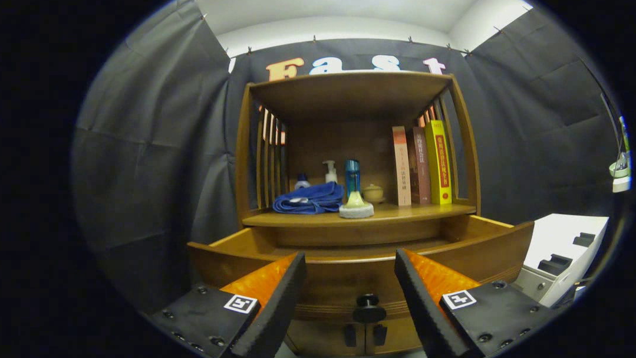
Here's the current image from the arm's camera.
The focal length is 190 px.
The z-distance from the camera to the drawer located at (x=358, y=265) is 19.8 cm.
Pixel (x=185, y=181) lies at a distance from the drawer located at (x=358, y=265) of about 115.9 cm.
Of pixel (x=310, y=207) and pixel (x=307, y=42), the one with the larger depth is pixel (x=307, y=42).
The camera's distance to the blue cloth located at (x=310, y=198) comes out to 58.1 cm.
